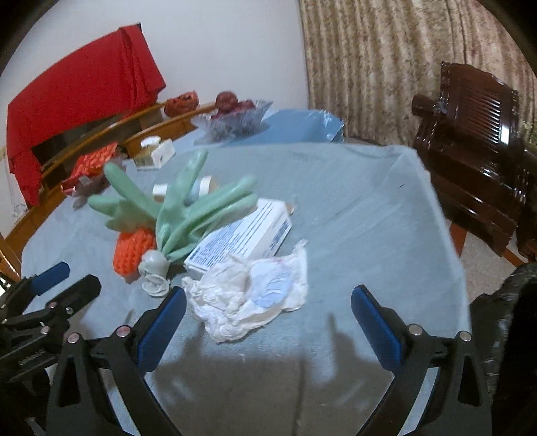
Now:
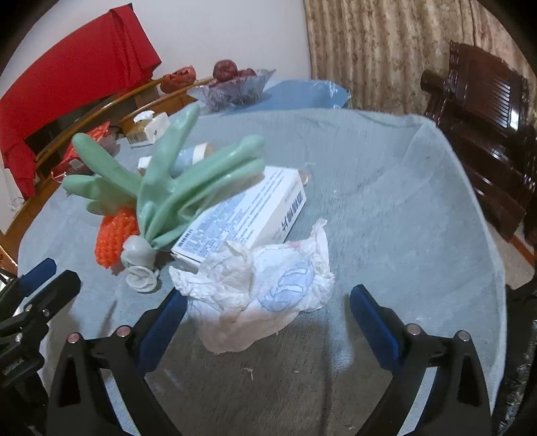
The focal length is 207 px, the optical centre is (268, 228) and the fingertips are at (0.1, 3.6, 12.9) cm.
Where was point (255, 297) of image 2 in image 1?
[249, 297]
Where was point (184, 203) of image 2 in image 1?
[194, 226]
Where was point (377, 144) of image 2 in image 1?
[357, 175]
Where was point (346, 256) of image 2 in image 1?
[321, 269]
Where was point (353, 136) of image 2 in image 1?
[336, 168]
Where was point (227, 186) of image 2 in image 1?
[228, 214]
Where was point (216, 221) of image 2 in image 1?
[219, 241]
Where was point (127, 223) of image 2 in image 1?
[145, 240]
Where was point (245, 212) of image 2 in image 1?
[242, 234]
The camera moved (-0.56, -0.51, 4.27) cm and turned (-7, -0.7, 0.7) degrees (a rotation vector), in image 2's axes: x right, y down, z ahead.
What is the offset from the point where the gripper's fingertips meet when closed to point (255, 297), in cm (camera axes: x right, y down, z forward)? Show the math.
In image 1: (249, 297)
Lens distortion: small
Corrected for the turn = (249, 297) rotated by (7, 0.7, -0.7) degrees = (253, 270)
Disparity in y = 270 - 297 = -27 px
Pixels from centre = 270 - 228 = 42 px
Depth = (focal length · move down - pixels from centre · move ahead) / disparity = (207 · (-0.51) - 42 · 4.27) / (-27) = (-105.57 - 179.34) / (-27) = -284.91 / (-27) = 10.6 cm
Right of the camera ≈ -0.7 cm
Down from the camera ≈ 3.7 cm
From the fingertips = (right, down, depth) - fingertips = (-0.7, 3.7, 10.6) - (0.1, 3.6, 12.9) = (-0.8, 0.1, -2.3) cm
Would closing now pinch that exact spot? yes
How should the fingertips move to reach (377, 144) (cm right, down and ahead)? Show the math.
In image 1: (357, 175)
Lens distortion: too large to triangulate
Estimated depth ≈ 22.9 cm
Right of the camera ≈ 14.4 cm
Down from the camera ≈ -11.1 cm
From the fingertips = (right, down, depth) - fingertips = (14.4, -11.1, 22.9) - (0.1, 3.6, 12.9) = (14.3, -14.7, 10.0) cm
Would closing now pinch that exact spot? no
